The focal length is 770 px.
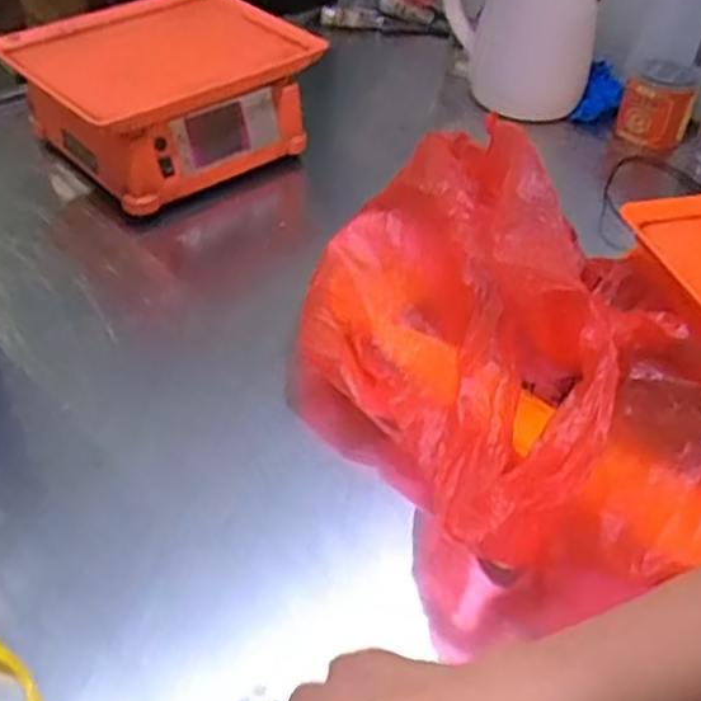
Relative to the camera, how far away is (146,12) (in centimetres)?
98.9

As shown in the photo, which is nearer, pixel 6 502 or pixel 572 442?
pixel 572 442

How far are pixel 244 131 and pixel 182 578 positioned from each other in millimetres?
544

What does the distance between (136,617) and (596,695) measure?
0.30 m

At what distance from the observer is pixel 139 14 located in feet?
3.23

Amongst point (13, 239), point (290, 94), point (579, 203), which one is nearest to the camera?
point (13, 239)

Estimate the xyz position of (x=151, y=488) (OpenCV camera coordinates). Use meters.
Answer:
(-0.149, 0.103, 0.579)

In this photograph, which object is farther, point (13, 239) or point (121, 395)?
point (13, 239)

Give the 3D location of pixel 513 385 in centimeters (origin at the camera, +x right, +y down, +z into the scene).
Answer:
(11.2, 2.4, 53.7)

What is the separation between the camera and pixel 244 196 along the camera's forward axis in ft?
3.03

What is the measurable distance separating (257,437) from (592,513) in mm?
251

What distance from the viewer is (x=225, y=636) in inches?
19.76

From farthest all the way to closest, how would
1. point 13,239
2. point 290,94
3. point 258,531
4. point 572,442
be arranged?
point 290,94, point 13,239, point 258,531, point 572,442

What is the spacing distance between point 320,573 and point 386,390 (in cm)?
15.9

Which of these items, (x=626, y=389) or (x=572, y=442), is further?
(x=626, y=389)

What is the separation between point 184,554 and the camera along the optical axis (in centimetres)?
54.0

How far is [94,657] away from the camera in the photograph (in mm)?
484

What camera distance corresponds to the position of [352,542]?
1.852ft

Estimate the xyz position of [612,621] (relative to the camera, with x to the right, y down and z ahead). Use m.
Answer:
(0.114, 0.118, 0.344)

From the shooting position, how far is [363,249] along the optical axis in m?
0.70

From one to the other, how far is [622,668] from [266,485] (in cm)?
30.9

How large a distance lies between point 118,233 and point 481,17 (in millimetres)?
724

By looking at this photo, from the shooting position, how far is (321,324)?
25.44 inches
